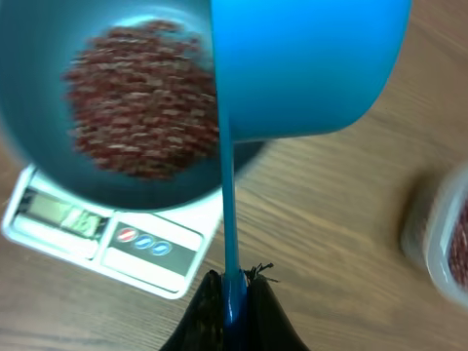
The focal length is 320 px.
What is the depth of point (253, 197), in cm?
28.5
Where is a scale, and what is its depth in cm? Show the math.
Location: (143, 249)
Endpoints: (18, 182), (207, 248)
Apparent size = √((207 − 18)² + (248 − 182)²) = 200 px
Real size ≈ 15.4 cm
Distance from the camera = focal length × real size ÷ apparent size = 320 × 15.4 ÷ 200 = 24.6 cm
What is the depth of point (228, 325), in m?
0.068
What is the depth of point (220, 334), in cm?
6.2
